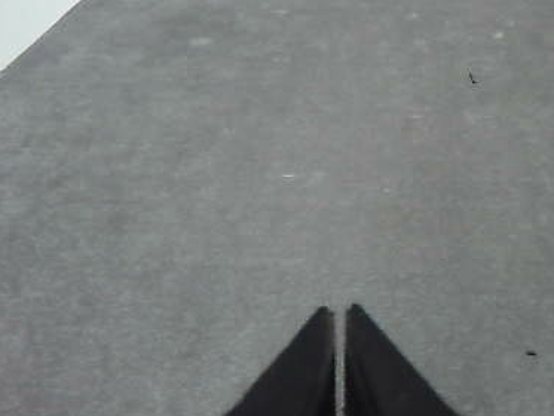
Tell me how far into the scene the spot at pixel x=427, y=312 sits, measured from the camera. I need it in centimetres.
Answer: 28.4 centimetres.
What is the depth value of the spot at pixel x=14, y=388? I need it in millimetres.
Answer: 272 millimetres.
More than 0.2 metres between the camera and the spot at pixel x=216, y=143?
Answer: Yes.
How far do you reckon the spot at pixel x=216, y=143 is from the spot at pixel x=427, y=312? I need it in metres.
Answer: 0.179 metres.
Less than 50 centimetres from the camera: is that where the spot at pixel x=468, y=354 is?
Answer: Yes.
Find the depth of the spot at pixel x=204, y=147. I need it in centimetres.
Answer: 40.4 centimetres.
